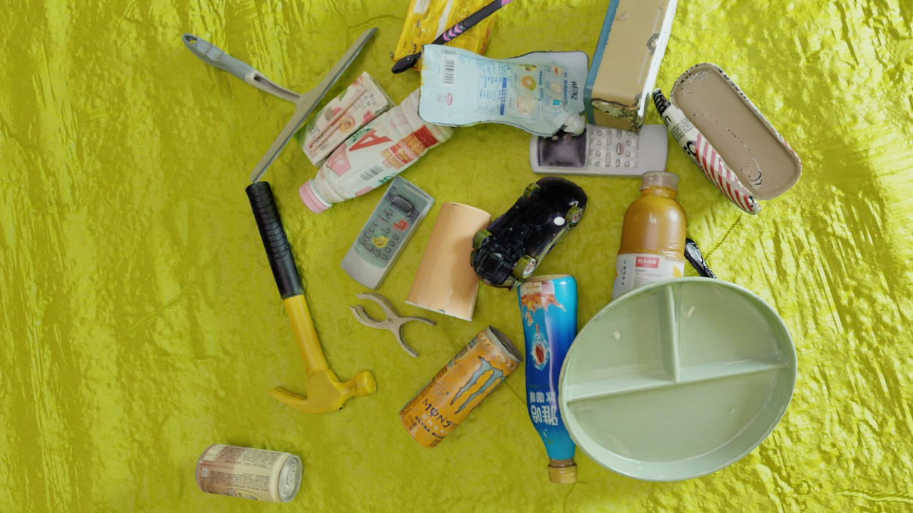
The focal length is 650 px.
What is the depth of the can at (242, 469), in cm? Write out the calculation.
Endpoints: (195, 466), (301, 481)
Real size ≈ 12.9 cm
Apparent size = √((301 − 195)² + (481 − 466)²) = 107 px
Depth = focal length × real size / apparent size = 650 × 12.9 / 107 = 78.4 cm
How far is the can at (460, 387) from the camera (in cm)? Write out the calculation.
Endpoints: (410, 435), (509, 339)
Real size ≈ 15.4 cm
Apparent size = √((509 − 410)² + (435 − 339)²) = 138 px
Depth = focal length × real size / apparent size = 650 × 15.4 / 138 = 72.5 cm
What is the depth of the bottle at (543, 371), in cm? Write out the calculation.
Endpoints: (545, 275), (561, 483)
Real size ≈ 22.3 cm
Apparent size = √((561 − 545)² + (483 − 275)²) = 209 px
Depth = focal length × real size / apparent size = 650 × 22.3 / 209 = 69.4 cm
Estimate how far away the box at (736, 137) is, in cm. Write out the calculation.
Endpoints: (678, 78), (780, 195)
Real size ≈ 15.8 cm
Apparent size = √((780 − 678)² + (195 − 78)²) = 155 px
Depth = focal length × real size / apparent size = 650 × 15.8 / 155 = 66.3 cm
